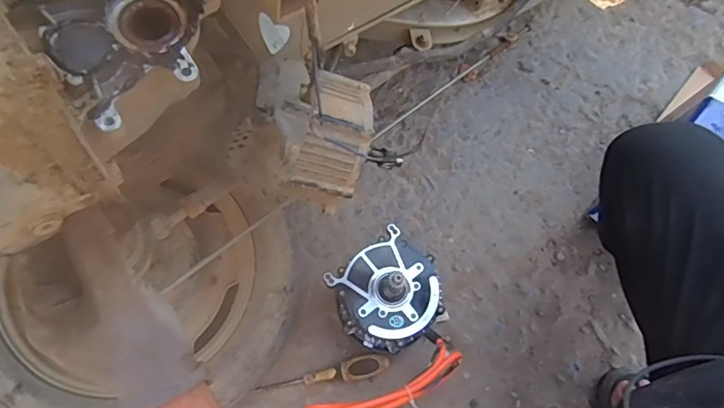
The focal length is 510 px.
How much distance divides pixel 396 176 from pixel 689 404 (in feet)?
1.651

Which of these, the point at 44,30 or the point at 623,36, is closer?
the point at 44,30

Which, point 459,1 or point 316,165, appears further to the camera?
point 459,1

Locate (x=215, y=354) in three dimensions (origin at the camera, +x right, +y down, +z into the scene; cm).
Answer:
(-18.3, 18.8, 62.6)

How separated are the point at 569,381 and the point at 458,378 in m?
0.160

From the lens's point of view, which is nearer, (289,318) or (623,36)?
(289,318)

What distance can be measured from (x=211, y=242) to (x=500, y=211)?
448 millimetres

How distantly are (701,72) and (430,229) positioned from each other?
58.4 cm

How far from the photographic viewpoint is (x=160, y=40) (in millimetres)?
325

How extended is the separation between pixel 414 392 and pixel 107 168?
0.465 metres

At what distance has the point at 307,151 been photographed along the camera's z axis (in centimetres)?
49.3

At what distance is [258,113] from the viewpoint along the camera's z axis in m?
0.468

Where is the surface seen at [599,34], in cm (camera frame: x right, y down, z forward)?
(43.7, -31.2, 97.3)

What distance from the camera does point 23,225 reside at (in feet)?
0.908

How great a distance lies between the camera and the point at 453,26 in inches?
30.86

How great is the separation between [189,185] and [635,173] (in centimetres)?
55.6

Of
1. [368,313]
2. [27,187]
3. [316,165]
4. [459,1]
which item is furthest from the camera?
[459,1]

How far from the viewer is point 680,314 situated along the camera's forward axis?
0.491m

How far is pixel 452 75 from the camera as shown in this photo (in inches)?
36.03

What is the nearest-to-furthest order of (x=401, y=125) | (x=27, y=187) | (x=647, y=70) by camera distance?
(x=27, y=187) → (x=401, y=125) → (x=647, y=70)

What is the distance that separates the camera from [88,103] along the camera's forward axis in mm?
296

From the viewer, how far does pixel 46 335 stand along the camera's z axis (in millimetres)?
291

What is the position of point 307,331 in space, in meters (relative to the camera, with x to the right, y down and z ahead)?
(-0.078, 0.183, 0.725)
